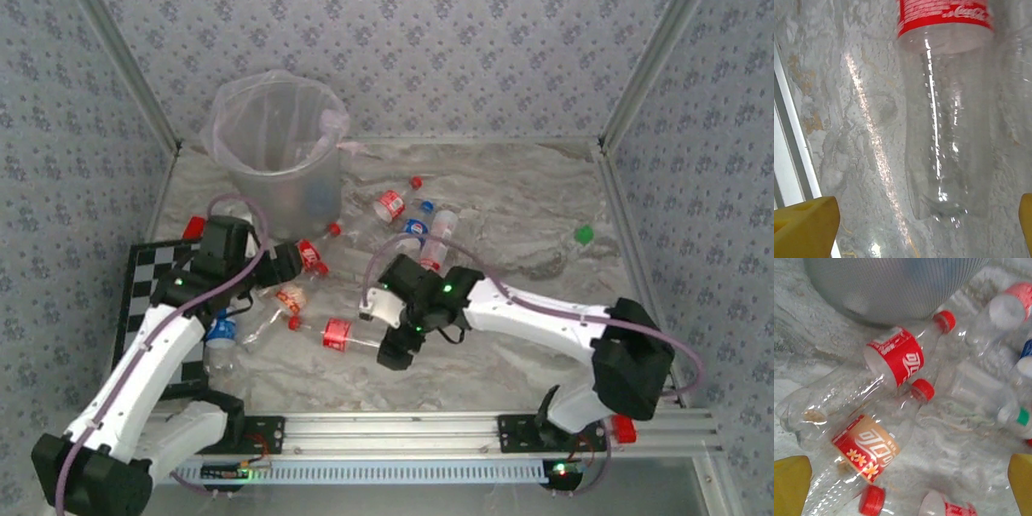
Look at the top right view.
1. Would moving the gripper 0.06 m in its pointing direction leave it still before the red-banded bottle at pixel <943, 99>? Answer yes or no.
Yes
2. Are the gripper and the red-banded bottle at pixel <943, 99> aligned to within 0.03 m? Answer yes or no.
Yes
